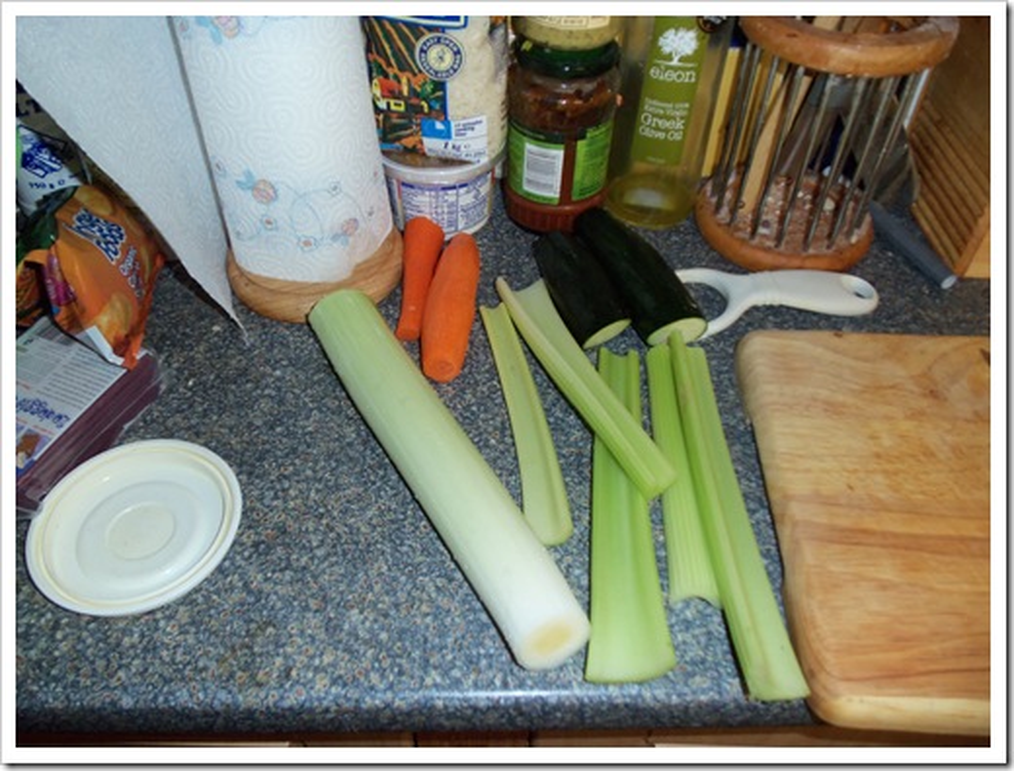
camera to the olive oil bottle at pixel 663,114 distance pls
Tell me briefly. The olive oil bottle at pixel 663,114 is at a depth of 61.5 cm.
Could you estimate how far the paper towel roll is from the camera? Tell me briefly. The range from the camera to the paper towel roll is 50.3 cm.
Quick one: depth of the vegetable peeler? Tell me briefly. The distance from the camera to the vegetable peeler is 60.4 cm.
